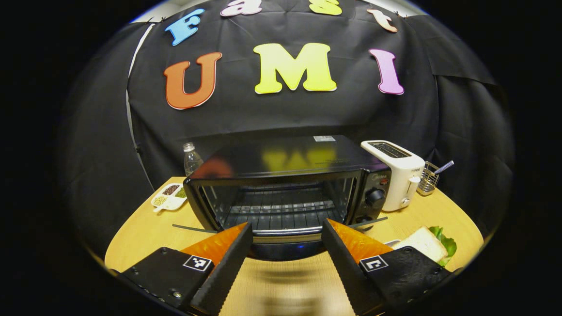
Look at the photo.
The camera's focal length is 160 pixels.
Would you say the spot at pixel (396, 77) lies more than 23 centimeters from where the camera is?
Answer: yes
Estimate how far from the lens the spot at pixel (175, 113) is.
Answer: 54.3 centimeters from the camera.
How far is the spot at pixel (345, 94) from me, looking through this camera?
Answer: Maybe 54.2 centimeters.
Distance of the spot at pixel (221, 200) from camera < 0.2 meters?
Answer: no
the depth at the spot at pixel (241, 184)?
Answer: Its depth is about 19.5 centimeters.
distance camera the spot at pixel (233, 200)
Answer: The camera is 33.0 centimeters from the spot at pixel (233, 200).
